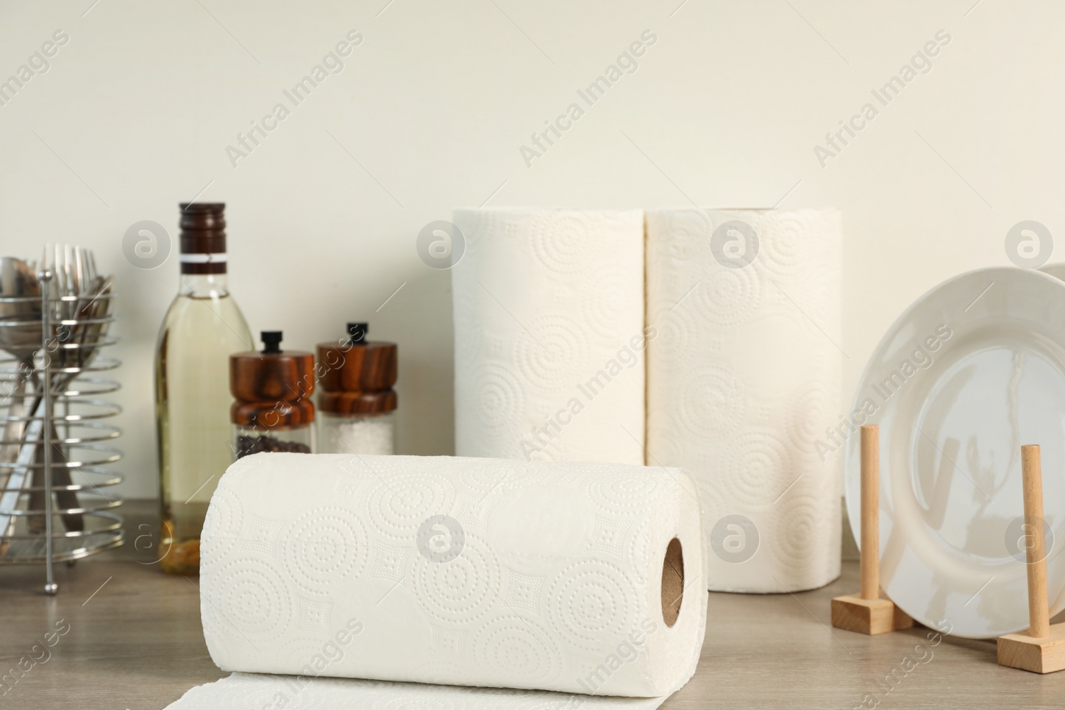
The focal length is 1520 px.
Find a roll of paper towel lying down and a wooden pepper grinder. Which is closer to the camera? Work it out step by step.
Roll of paper towel lying down: at (449, 600), depth ≈ 72.6 cm
Wooden pepper grinder: at (357, 394), depth ≈ 94.0 cm
Depths: 72.6 < 94.0
Closer: roll of paper towel lying down
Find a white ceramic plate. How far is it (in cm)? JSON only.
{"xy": [976, 437], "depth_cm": 84.3}
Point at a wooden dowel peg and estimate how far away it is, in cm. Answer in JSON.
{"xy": [868, 594], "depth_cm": 84.8}
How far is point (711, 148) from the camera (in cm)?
98.1
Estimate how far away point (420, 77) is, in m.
0.98
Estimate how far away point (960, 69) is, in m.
0.97
